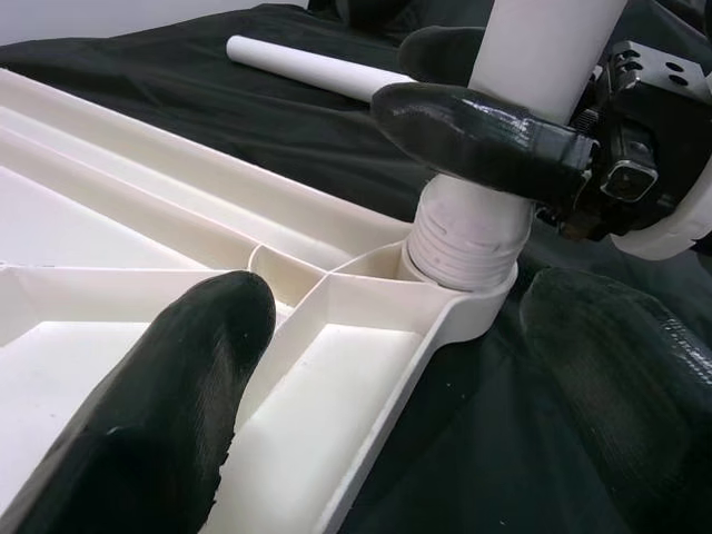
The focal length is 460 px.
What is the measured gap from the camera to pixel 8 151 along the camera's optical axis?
0.970 ft

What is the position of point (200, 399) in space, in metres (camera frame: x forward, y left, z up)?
(0.066, 0.024, -0.019)

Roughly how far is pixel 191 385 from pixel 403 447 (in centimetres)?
15.5

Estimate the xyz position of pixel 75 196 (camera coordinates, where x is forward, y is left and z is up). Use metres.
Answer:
(0.284, 0.183, 0.045)

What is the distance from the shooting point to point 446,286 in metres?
0.22

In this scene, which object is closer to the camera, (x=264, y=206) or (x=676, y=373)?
(x=676, y=373)

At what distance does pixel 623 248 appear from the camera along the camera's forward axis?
6.71 inches

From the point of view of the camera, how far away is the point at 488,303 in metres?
0.23

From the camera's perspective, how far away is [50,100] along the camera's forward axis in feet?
1.03

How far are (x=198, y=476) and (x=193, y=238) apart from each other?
208 millimetres

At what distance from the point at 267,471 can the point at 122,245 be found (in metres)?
0.16

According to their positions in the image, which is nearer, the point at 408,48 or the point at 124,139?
the point at 408,48

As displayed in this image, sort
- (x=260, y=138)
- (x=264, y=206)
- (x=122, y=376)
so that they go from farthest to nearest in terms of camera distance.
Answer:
1. (x=260, y=138)
2. (x=264, y=206)
3. (x=122, y=376)

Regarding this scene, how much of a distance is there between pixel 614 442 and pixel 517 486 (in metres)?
0.14

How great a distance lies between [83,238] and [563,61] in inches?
10.32

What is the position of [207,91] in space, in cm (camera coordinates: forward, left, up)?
(42.9, 14.9, 16.7)

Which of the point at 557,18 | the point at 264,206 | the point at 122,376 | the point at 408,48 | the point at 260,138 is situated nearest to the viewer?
the point at 122,376

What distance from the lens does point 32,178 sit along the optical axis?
295 millimetres

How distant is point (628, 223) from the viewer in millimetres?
156

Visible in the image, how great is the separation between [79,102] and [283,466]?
0.918 ft

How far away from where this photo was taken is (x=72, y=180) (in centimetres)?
28.2

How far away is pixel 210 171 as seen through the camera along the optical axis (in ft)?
0.92

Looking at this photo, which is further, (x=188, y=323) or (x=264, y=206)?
(x=264, y=206)
